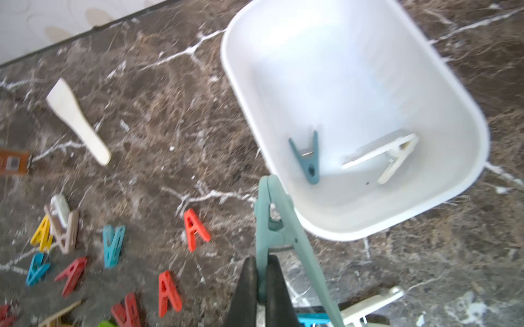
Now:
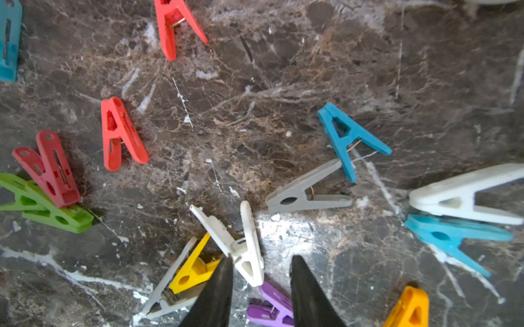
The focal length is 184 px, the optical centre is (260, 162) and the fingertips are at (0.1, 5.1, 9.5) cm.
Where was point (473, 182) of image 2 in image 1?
[359, 311]
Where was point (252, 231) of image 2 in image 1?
out of view
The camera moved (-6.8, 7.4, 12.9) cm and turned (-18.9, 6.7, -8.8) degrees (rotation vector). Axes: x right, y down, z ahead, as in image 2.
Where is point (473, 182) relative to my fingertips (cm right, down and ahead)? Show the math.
Match in image 1: (359, 311)
Lens distortion: small
Corrected for the turn = (359, 311) rotated by (18.9, -6.7, 8.8) degrees = (304, 234)
Disparity in x = 304 - 473 = -169 px
Pixels from centre = 304 - 260 = 44 px
Depth = (focal length * move right - pixels from centre * move ahead) / disparity = (184 * (-6.8) - 44 * 12.9) / (-169) = (-1251.2 - 567.6) / (-169) = -1818.8 / (-169) = 10.8 cm
Right of the camera = (x - centre x) * depth / focal length = (473 - 260) * 10.8 / 184 = 12.5 cm
Down from the camera = (y - centre y) * depth / focal length = (182 - 162) * 10.8 / 184 = 1.2 cm
Offset = (right, down, depth) - fingertips = (12.5, 1.2, 10.8) - (0.1, 5.1, 9.5) = (12.4, -3.9, 1.3) cm
Between the fingers? no
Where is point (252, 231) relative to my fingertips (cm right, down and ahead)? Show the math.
Match in image 1: out of view, so can't triangulate
Depth ≈ 13.3 cm
Right of the camera ≈ -0.6 cm
Down from the camera ≈ 4.7 cm
Offset = (right, down, depth) - fingertips = (-0.6, 4.7, 13.3) - (0.1, 5.1, 9.5) = (-0.7, -0.4, 3.8) cm
Between the fingers? no
